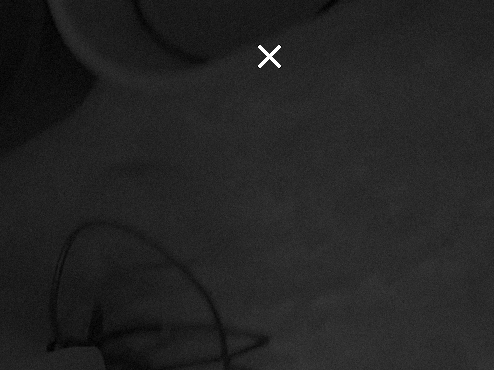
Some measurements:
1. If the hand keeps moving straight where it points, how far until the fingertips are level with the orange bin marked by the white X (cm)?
11.9
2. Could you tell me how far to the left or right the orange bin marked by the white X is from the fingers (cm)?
left by 1.2
